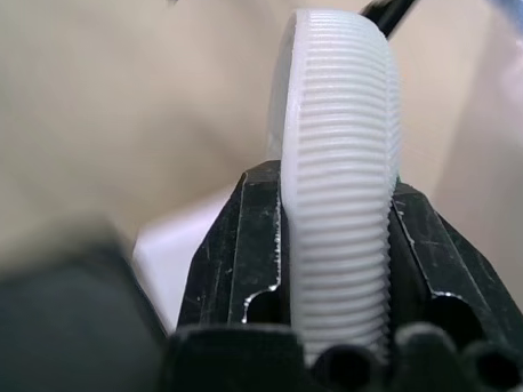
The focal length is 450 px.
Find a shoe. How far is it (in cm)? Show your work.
Position in the image: (337, 154)
Edge pixels: (280, 185), (393, 190)
Span in the image = sqrt((393 - 280)**2 + (190 - 185)**2) = 113 px
Actual span ~ 1.8 cm
Depth = focal length * actual span / span in the image = 450 * 1.8 / 113 = 7.2 cm
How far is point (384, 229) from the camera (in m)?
0.071
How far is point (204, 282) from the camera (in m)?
0.061
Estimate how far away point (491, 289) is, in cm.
6.3
